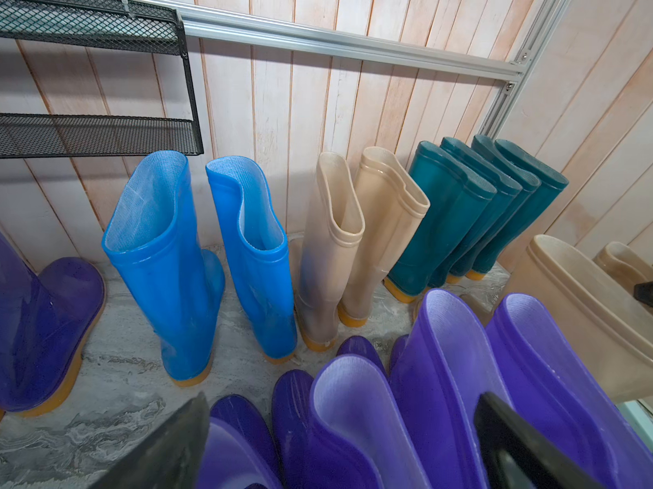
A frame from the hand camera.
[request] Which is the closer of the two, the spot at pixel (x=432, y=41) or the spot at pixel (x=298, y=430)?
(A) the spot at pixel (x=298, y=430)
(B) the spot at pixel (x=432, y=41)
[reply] A
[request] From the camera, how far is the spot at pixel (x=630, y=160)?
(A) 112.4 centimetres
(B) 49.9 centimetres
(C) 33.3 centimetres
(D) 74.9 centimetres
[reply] B
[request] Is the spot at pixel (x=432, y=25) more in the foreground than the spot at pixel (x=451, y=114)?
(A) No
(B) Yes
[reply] B
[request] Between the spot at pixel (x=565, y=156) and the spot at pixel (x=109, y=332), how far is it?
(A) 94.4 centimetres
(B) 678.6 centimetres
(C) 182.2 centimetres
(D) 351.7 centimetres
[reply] A
